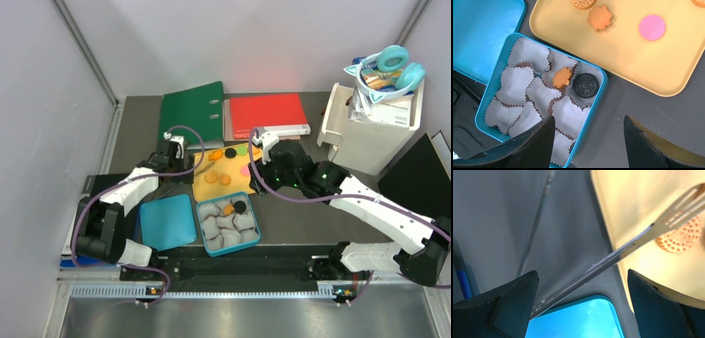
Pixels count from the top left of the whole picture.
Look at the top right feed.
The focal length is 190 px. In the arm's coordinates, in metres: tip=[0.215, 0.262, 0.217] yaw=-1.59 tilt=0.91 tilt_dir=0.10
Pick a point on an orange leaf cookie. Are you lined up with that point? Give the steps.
Orange leaf cookie: at (562, 76)
Going straight down, the gripper lands at: (606, 108)
Error right in the picture ≈ -0.077 m
Error up in the picture ≈ 0.057 m
Picture right, in the arm's axes = (cos(yaw), sin(yaw)) = (cos(-1.59), sin(-1.59)) = (-0.019, -1.000)
Picture up, in the arm's axes = (-sin(yaw), cos(yaw)) = (1.000, -0.019)
Move = error right × picture right + error up × picture up = -0.077 × (-0.019, -1.000) + 0.057 × (1.000, -0.019) = (0.058, 0.076) m
New position = tip + move = (0.215, 0.262) + (0.058, 0.076) = (0.273, 0.338) m
Length of the move = √(0.058² + 0.076²) = 0.096 m
Lined up (within 0.02 m)? 0.096 ≥ 0.02, so no
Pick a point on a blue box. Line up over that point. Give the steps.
Blue box: at (605, 80)
Going straight down, the gripper lands at: (606, 108)
Error right in the picture ≈ 0.000 m
Error up in the picture ≈ 0.048 m
Picture right, in the arm's axes = (cos(yaw), sin(yaw)) = (cos(-1.59), sin(-1.59)) = (-0.019, -1.000)
Picture up, in the arm's axes = (-sin(yaw), cos(yaw)) = (1.000, -0.019)
Move = error right × picture right + error up × picture up = 0.000 × (-0.019, -1.000) + 0.048 × (1.000, -0.019) = (0.048, -0.001) m
New position = tip + move = (0.215, 0.262) + (0.048, -0.001) = (0.263, 0.261) m
Length of the move = √(0.048² + (-0.001)²) = 0.048 m
Lined up before the move (within 0.02 m)? 0.048 ≥ 0.02, so no
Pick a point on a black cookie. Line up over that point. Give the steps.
Black cookie: at (586, 85)
Going straight down, the gripper lands at: (606, 108)
Error right in the picture ≈ -0.035 m
Error up in the picture ≈ 0.042 m
Picture right, in the arm's axes = (cos(yaw), sin(yaw)) = (cos(-1.59), sin(-1.59)) = (-0.019, -1.000)
Picture up, in the arm's axes = (-sin(yaw), cos(yaw)) = (1.000, -0.019)
Move = error right × picture right + error up × picture up = -0.035 × (-0.019, -1.000) + 0.042 × (1.000, -0.019) = (0.043, 0.034) m
New position = tip + move = (0.215, 0.262) + (0.043, 0.034) = (0.258, 0.296) m
Length of the move = √(0.043² + 0.034²) = 0.055 m
Lined up before the move (within 0.02 m)? 0.055 ≥ 0.02, so no
